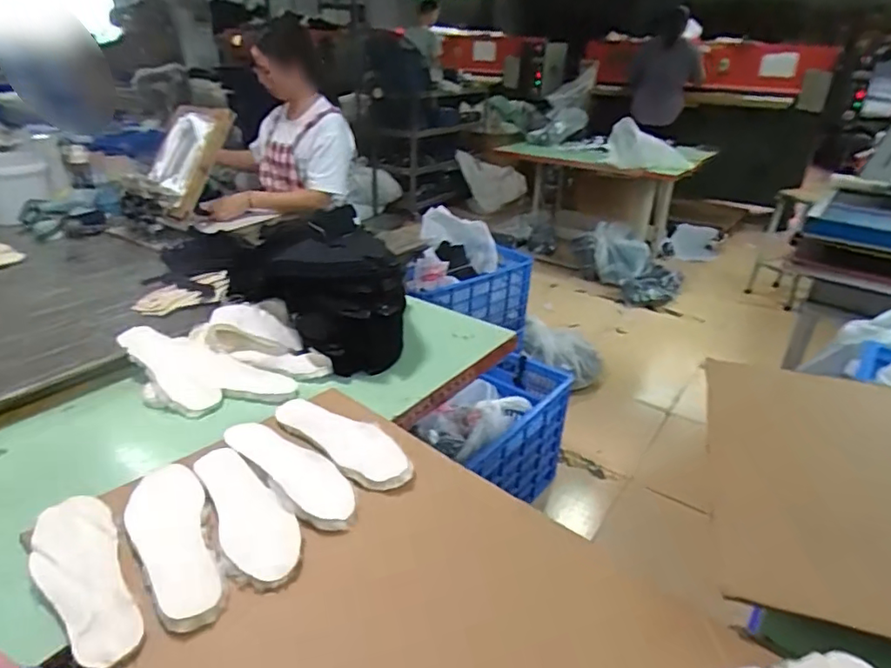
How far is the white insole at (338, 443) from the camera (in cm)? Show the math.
Endpoints: (291, 399), (404, 485)
Physical size ≈ 22.9 cm
Size in pixels = sqrt((404 - 291)^2 + (485 - 399)^2) = 142 px
Focal length ≈ 570 px
Depth = focal length * physical size / size in pixels = 570 * 22.9 / 142 = 91.9 cm
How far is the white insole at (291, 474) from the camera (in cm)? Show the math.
Endpoints: (240, 423), (346, 528)
Physical size ≈ 22.3 cm
Size in pixels = sqrt((346 - 240)^2 + (528 - 423)^2) = 149 px
Depth = focal length * physical size / size in pixels = 570 * 22.3 / 149 = 85.3 cm
